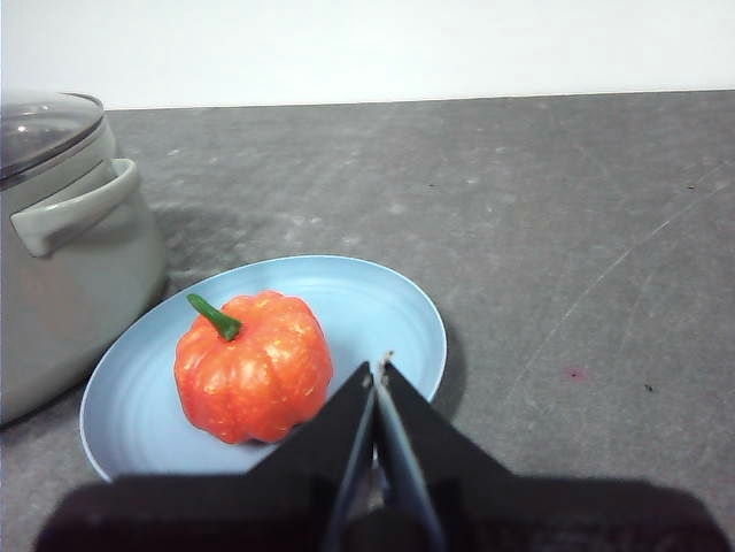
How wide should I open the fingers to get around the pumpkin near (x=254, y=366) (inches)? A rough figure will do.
3
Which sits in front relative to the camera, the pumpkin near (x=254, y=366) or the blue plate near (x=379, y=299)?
pumpkin
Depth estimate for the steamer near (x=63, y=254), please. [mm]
277
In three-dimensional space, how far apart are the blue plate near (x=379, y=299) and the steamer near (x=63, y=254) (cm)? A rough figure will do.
18
